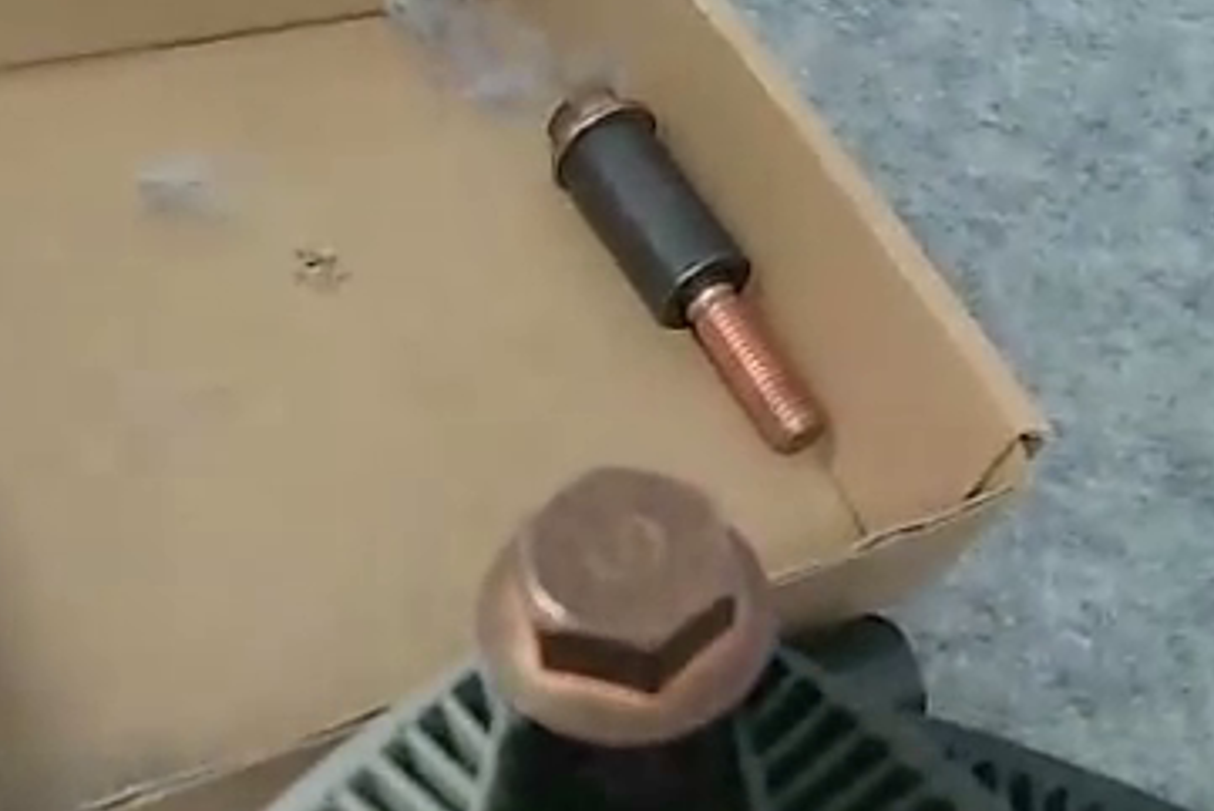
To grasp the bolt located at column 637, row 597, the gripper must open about 2.1 cm.
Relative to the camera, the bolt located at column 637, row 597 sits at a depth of 11.0 cm.
